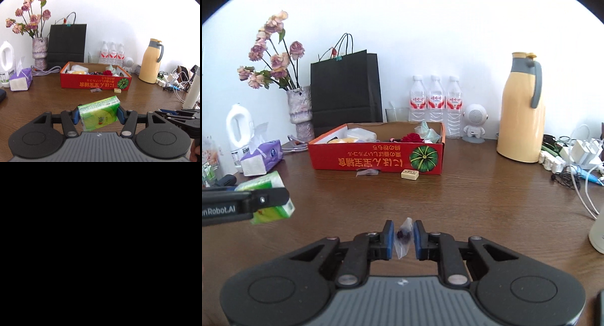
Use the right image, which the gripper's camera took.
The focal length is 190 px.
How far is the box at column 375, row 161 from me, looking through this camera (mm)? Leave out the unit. 404
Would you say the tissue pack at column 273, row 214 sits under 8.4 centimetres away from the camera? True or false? false
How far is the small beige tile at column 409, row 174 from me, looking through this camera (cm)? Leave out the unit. 38
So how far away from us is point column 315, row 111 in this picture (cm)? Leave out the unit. 62
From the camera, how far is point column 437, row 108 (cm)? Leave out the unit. 60
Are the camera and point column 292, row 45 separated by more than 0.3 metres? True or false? true
